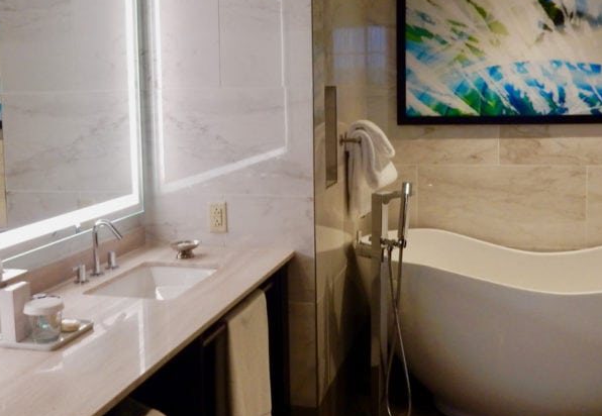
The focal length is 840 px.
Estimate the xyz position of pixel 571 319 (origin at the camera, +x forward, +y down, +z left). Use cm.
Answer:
(320, 42, -101)

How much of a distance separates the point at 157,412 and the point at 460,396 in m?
1.76

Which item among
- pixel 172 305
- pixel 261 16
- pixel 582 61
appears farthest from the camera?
pixel 582 61

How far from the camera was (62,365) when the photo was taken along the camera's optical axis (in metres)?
1.88

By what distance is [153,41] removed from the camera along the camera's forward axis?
3.13 metres

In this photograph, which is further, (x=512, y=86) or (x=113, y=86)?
(x=512, y=86)

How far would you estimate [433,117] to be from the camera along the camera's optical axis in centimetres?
413

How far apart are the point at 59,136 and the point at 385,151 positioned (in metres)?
1.40

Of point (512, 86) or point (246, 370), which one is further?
point (512, 86)

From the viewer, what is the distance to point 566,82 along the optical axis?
3981 mm

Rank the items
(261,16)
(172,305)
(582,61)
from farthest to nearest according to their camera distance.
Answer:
(582,61), (261,16), (172,305)

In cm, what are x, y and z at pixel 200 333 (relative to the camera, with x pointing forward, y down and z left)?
(219, 33, 26)

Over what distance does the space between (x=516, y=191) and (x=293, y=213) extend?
1506 millimetres

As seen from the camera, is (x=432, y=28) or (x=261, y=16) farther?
(x=432, y=28)

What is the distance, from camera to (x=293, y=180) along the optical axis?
3.06 m

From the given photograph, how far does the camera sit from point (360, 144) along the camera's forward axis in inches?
139

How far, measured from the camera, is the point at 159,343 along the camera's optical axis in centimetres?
202

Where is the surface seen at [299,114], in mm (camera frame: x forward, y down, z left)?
(3014, -338, 6)

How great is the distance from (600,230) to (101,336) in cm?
276

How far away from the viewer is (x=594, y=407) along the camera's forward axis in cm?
331

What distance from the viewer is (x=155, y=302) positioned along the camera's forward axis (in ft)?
7.93

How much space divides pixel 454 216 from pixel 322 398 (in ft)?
4.55

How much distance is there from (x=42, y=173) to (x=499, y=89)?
2307 millimetres
